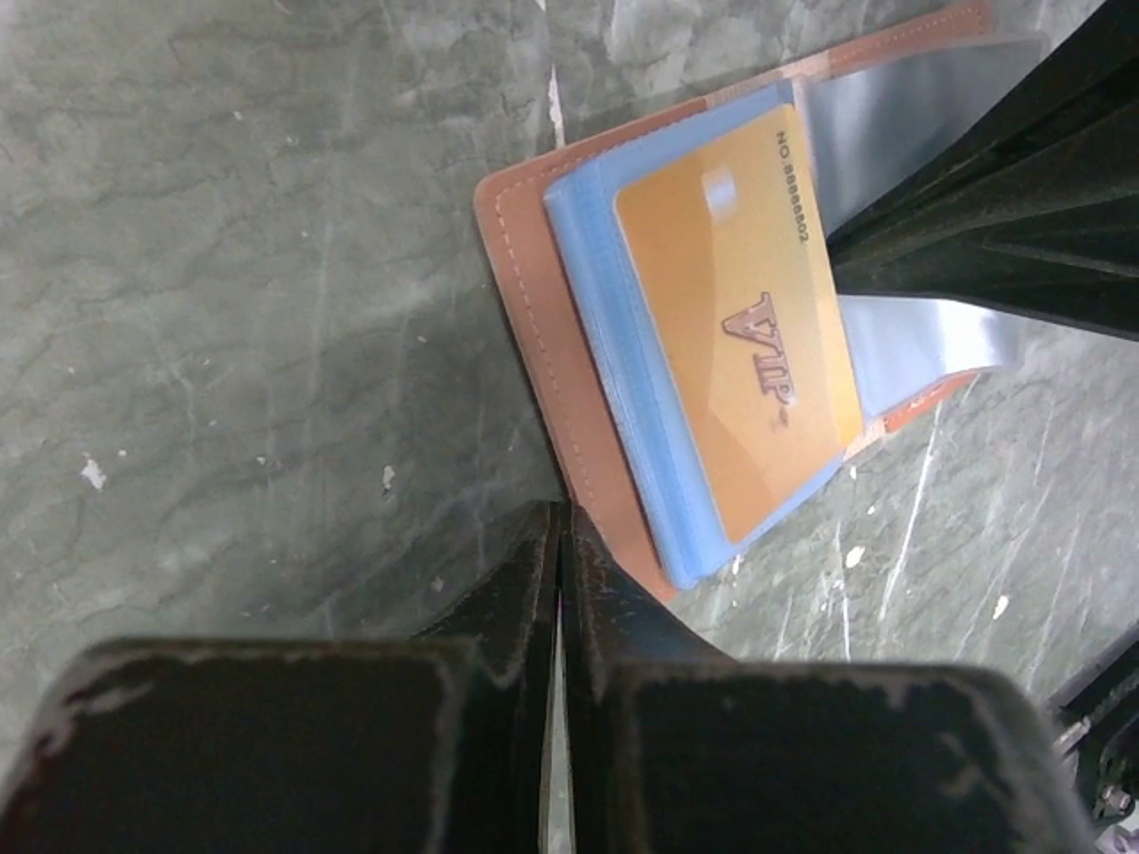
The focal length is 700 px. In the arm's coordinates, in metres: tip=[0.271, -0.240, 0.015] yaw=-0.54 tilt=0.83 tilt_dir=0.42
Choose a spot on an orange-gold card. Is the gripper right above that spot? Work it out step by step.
Orange-gold card: at (739, 340)
Going straight down, the gripper lands at: (557, 510)
Error right in the image ≈ 0.036 m
Error up in the image ≈ 0.037 m
Image right, in the arm's axes = (cos(yaw), sin(yaw)) = (cos(-0.54), sin(-0.54)) = (0.858, -0.514)
Image up, in the arm's axes = (-sin(yaw), cos(yaw)) = (0.514, 0.858)
Move = error right · image right + error up · image up = 0.036 · (0.858, -0.514) + 0.037 · (0.514, 0.858) = (0.050, 0.013) m
Target = tip + move = (0.271, -0.240) + (0.050, 0.013) = (0.321, -0.227) m
Length of the move = √(0.050² + 0.013²) = 0.052 m
Lined up (within 0.02 m)? 0.052 ≥ 0.02, so no
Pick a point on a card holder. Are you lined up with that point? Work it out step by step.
Card holder: at (529, 303)
Going straight down, the gripper lands at: (557, 510)
Error right in the image ≈ -0.009 m
Error up in the image ≈ 0.046 m
Image right, in the arm's axes = (cos(yaw), sin(yaw)) = (cos(-0.54), sin(-0.54)) = (0.858, -0.514)
Image up, in the arm's axes = (-sin(yaw), cos(yaw)) = (0.514, 0.858)
Move = error right · image right + error up · image up = -0.009 · (0.858, -0.514) + 0.046 · (0.514, 0.858) = (0.016, 0.044) m
Target = tip + move = (0.271, -0.240) + (0.016, 0.044) = (0.287, -0.196) m
Length of the move = √(0.016² + 0.044²) = 0.047 m
Lined up (within 0.02 m)? 0.047 ≥ 0.02, so no
